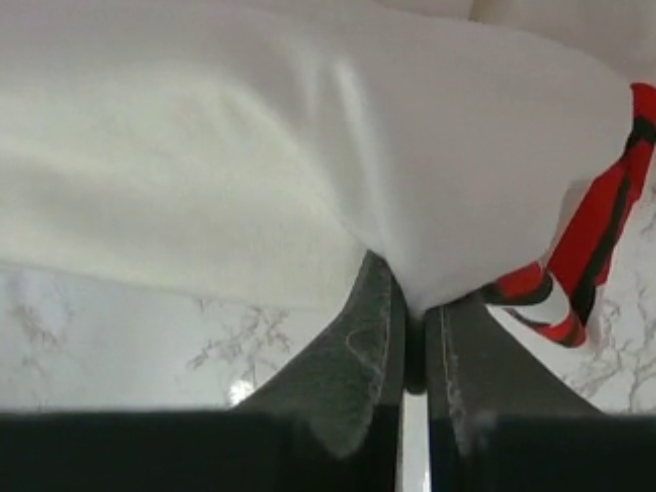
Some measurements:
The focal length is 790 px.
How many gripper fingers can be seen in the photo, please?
There are two gripper fingers visible.

Camera distance of point 582,94? Measure in meters.
Approximately 0.155 m.

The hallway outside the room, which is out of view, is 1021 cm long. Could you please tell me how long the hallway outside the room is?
The hallway is 1021 cm long.

how far away is point 116,195 from the camera in this shot
Measure in meters.
Approximately 0.156 m.

What's the distance to point 57,351 from the camera position? Measure in meters.
Approximately 0.507 m.

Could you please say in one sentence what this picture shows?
A dark two-fingered gripper is pinching a piece of white fabric with red and black striped trim above a pale marbled surface.

Estimate how far from the lens the cloth seen at 191,124 is. Measure in meters.
Approximately 0.142 m.

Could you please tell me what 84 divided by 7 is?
It is 12.

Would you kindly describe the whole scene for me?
White fabric fills most of the upper part of the view, with a red and black striped edge on the right. Two dark gripper fingers reach up from the bottom and pinch the fabric between their tips. Beneath it is a shiny white surface with grey marble-like veining.

